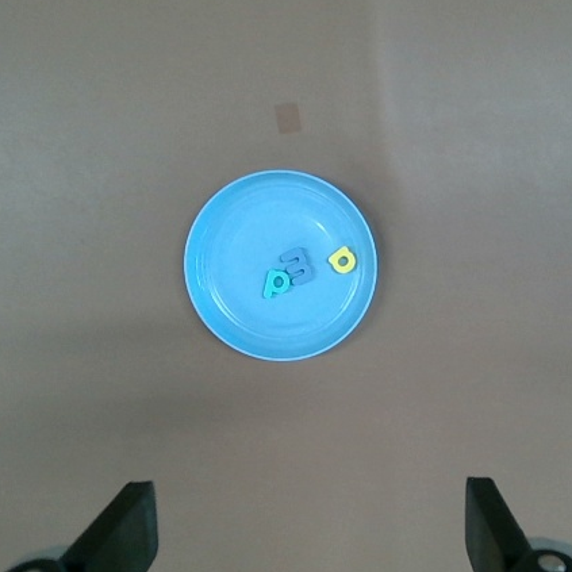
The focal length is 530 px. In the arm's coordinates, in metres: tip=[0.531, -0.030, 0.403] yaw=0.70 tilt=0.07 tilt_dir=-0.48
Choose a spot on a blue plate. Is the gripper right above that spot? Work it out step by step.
Blue plate: at (268, 214)
Where the gripper would land: (326, 291)
Gap right in the picture ≈ -0.058 m
Gap up in the picture ≈ 0.083 m
Picture right, in the arm's axes = (cos(yaw), sin(yaw)) = (cos(0.70), sin(0.70)) = (0.765, 0.644)
Picture up, in the arm's axes = (-sin(yaw), cos(yaw)) = (-0.644, 0.765)
Move = gap right × picture right + gap up × picture up = -0.058 × (0.765, 0.644) + 0.083 × (-0.644, 0.765) = (-0.098, 0.026) m
Goal = tip + move = (0.531, -0.030) + (-0.098, 0.026) = (0.433, -0.004) m
Distance to move = √((-0.098)² + 0.026²) = 0.101 m
Lined up (within 0.02 m)? 0.101 ≥ 0.02, so no
